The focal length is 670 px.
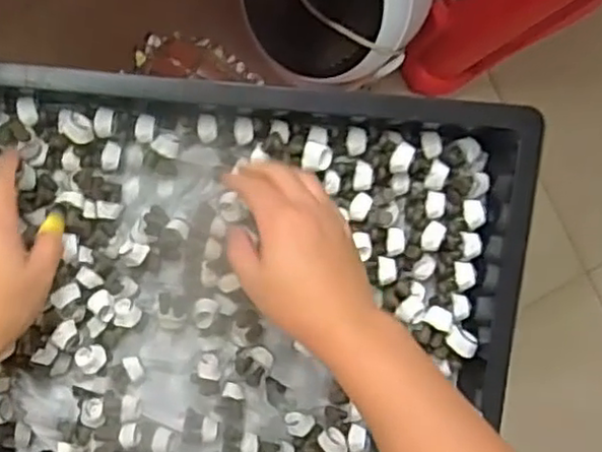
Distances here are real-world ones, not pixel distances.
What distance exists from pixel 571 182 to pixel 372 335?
3.386 ft

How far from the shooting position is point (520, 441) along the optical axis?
1.199 meters

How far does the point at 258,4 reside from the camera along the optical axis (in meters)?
0.872

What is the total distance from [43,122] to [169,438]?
0.262m

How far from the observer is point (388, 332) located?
373 mm

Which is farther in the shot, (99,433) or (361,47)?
(361,47)

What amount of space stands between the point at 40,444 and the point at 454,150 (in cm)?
39.2

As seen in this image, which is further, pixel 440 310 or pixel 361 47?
pixel 361 47

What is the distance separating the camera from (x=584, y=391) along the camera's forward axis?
3.900ft

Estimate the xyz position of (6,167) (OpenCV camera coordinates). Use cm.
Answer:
(-19.7, -3.9, 42.5)

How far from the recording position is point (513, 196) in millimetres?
516

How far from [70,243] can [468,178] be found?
297 millimetres

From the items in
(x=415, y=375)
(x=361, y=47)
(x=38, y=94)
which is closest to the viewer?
(x=415, y=375)

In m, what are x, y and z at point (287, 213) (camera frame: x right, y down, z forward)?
(-0.010, -0.006, 0.393)

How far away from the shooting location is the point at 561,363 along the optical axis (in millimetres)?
1187

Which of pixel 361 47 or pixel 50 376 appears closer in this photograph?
pixel 50 376

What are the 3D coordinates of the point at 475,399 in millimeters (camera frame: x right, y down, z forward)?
(126, 131, 517)

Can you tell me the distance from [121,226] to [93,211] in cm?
2.6

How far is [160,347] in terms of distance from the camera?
0.517 meters

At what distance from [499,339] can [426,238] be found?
0.090m

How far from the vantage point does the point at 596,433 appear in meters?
1.193

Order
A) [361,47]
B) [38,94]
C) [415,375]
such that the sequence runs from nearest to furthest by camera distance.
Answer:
[415,375], [38,94], [361,47]

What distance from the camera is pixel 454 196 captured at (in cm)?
52.9
